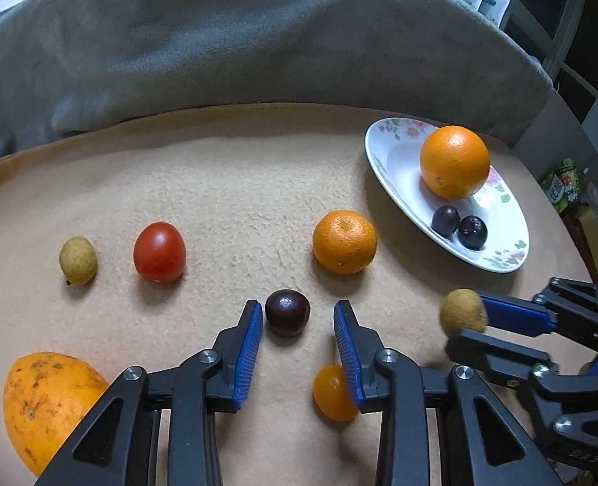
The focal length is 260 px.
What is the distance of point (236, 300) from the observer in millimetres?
132

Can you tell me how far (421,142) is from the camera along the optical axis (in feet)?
0.747

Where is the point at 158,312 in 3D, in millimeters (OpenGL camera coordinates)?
(-75, -38, -120)

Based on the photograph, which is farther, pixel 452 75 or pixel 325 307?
pixel 452 75

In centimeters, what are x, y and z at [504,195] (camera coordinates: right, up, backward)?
(21.5, 5.0, -20.2)

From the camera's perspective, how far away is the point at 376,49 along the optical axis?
0.178 metres

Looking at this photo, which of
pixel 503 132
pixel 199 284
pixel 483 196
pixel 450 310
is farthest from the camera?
pixel 503 132

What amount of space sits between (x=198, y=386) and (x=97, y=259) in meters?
0.122

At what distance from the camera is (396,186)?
18.4 cm

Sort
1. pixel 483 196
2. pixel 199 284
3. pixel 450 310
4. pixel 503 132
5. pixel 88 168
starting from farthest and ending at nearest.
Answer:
pixel 503 132, pixel 483 196, pixel 88 168, pixel 199 284, pixel 450 310

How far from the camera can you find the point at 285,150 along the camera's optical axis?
0.665ft

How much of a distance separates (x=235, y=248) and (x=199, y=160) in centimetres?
8.4

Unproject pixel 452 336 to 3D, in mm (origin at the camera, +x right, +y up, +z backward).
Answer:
(67, -41, -92)

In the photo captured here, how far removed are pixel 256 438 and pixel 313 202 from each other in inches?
5.87

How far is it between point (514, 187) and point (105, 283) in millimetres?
456

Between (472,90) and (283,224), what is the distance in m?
0.315

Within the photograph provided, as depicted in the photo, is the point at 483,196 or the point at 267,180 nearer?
the point at 267,180

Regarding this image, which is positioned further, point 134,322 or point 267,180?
point 267,180

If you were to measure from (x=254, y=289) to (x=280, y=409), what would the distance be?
6.6 cm

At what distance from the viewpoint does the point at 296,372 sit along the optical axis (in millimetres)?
117

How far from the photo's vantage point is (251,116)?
0.682ft

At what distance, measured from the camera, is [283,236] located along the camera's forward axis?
0.519 ft

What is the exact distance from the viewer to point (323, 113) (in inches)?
8.73
